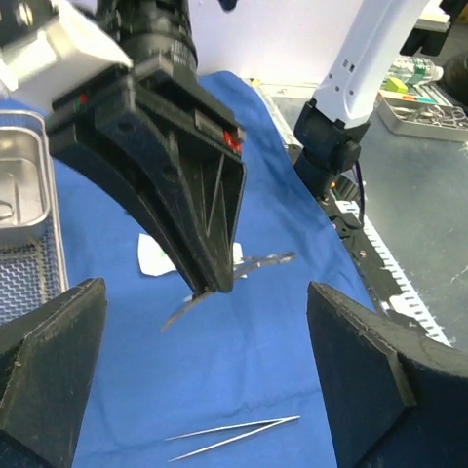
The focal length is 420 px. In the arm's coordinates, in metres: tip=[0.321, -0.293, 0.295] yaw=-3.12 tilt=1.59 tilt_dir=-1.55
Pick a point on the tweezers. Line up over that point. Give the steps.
Tweezers: at (271, 423)
Going straight down, the gripper lands at: (146, 467)
Error right in the image ≈ 0.115 m
Error up in the image ≈ 0.044 m
Image right, in the arm's axes = (cos(yaw), sin(yaw)) = (cos(-3.12), sin(-3.12)) = (-1.000, -0.022)
Image up, in the arm's axes = (-sin(yaw), cos(yaw)) = (0.022, -1.000)
Move = error right * image right + error up * image up = 0.115 * (-1.000, -0.022) + 0.044 * (0.022, -1.000) = (-0.114, -0.047) m
Target = tip + move = (0.321, -0.293) + (-0.114, -0.047) = (0.207, -0.340) m
Length of the move = sqrt((-0.114)^2 + (-0.047)^2) = 0.123 m
Already lined up (within 0.02 m)? 0.123 >= 0.02, so no
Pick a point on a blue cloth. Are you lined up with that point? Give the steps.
Blue cloth: at (222, 372)
Going straight down, the gripper lands at: (146, 467)
Error right in the image ≈ 0.068 m
Error up in the image ≈ 0.090 m
Image right, in the arm's axes = (cos(yaw), sin(yaw)) = (cos(-3.12), sin(-3.12)) = (-1.000, -0.022)
Image up, in the arm's axes = (-sin(yaw), cos(yaw)) = (0.022, -1.000)
Move = error right * image right + error up * image up = 0.068 * (-1.000, -0.022) + 0.090 * (0.022, -1.000) = (-0.066, -0.091) m
Target = tip + move = (0.321, -0.293) + (-0.066, -0.091) = (0.255, -0.384) m
Length of the move = sqrt((-0.066)^2 + (-0.091)^2) = 0.112 m
Lined up (within 0.02 m)? 0.112 >= 0.02, so no
